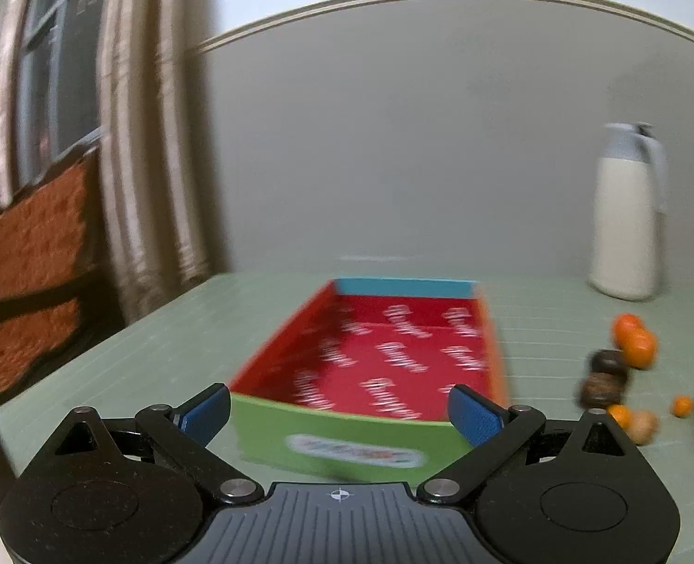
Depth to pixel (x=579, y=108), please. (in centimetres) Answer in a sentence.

Measured from the camera, pixel (x=579, y=108) is 47.0 centimetres away.

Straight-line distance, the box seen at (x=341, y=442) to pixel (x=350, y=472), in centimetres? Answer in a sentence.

The Euclidean distance from the box seen at (x=341, y=442) to pixel (x=350, y=472) measures 2.9 centimetres.

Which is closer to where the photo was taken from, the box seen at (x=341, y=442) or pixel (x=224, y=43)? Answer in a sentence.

Looking at the box seen at (x=341, y=442) and pixel (x=224, y=43), what sits nearer the lens is the box seen at (x=341, y=442).

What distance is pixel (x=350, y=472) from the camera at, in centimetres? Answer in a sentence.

Pixel (x=350, y=472) appears at a camera distance of 19.5 centimetres.

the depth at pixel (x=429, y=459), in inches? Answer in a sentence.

From the lens, pixel (x=429, y=459) is about 6.9 inches away.

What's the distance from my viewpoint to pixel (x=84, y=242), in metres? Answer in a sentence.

In camera coordinates, pixel (x=84, y=242) has a depth of 0.697 metres.

